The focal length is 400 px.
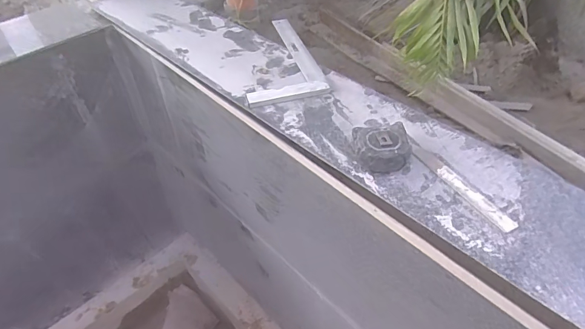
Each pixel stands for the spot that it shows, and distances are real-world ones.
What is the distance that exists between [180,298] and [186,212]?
40.0cm

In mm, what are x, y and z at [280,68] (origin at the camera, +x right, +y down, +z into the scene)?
(-25, -206, 855)

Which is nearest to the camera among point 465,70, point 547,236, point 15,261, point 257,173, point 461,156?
point 547,236

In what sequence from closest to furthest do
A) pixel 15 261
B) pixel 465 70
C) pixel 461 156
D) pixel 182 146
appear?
pixel 461 156, pixel 465 70, pixel 182 146, pixel 15 261

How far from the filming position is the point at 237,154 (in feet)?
2.979

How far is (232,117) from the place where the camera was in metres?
0.814

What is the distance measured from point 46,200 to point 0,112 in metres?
0.364

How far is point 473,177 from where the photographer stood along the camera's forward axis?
60.4 cm

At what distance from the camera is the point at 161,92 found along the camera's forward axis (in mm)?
1084

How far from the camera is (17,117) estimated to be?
1.089 meters

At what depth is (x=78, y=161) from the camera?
128.2cm

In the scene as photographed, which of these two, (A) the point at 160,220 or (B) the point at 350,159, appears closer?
(B) the point at 350,159

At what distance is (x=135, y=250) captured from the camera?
61.72 inches

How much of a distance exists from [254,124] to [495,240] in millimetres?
447

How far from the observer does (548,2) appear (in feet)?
3.330

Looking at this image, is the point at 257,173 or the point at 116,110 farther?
the point at 116,110

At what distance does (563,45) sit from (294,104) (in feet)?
2.532

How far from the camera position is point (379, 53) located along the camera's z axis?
1.068 metres

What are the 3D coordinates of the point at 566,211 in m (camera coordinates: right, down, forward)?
(0.375, 0.064, 0.549)

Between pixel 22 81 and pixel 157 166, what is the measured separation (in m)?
0.521

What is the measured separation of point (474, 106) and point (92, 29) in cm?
98.8

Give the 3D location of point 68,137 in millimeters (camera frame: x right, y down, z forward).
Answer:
(-667, -80, 1195)

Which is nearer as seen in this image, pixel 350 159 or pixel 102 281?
pixel 350 159
